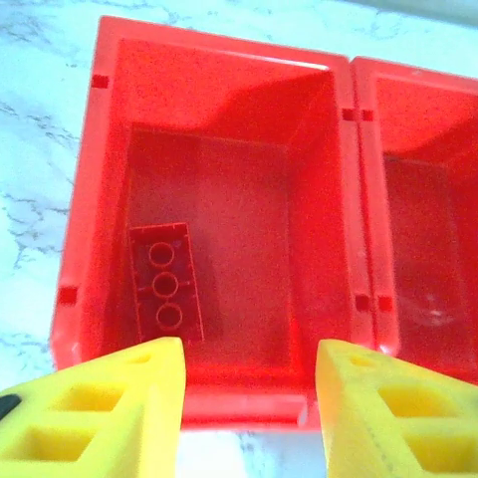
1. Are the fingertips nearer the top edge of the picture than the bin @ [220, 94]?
No.
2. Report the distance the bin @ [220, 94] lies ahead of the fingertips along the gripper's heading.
14.9cm.
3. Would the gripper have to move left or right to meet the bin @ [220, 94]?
Left.
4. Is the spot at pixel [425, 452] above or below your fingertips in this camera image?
Below.
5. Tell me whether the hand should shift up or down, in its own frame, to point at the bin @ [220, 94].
Up.
